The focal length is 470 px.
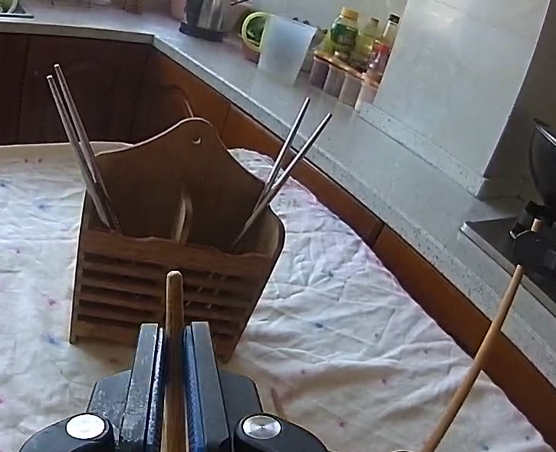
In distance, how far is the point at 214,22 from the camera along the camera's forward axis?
141.0 cm

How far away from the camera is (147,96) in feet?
4.308

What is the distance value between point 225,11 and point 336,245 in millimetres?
1076

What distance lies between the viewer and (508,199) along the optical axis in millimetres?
970

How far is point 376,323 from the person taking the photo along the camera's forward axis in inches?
20.98

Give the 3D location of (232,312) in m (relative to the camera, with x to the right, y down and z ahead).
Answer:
(-0.035, 0.070, 0.378)

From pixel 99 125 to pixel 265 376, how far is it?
1.151 metres

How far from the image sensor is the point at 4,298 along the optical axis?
0.361m

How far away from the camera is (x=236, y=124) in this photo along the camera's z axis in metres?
0.997

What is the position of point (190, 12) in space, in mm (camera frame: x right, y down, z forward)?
(-249, -666, 1358)

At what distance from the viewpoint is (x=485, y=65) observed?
2.875 feet

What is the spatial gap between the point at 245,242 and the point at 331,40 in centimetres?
113.7

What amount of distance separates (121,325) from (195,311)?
61mm

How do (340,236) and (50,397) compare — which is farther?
(340,236)

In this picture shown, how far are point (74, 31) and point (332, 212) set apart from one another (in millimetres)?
891

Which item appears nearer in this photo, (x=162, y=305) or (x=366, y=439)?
(x=162, y=305)

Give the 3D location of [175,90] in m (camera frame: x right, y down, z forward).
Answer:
(-0.262, -0.358, 1.191)

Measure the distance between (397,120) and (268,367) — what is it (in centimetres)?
80.7

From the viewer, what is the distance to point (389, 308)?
1.854 ft

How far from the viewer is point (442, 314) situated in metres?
0.640

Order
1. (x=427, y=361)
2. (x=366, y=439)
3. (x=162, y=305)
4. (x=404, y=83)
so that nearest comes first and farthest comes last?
(x=162, y=305) → (x=366, y=439) → (x=427, y=361) → (x=404, y=83)

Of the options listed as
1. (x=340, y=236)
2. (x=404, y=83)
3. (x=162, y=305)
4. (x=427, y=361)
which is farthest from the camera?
(x=404, y=83)
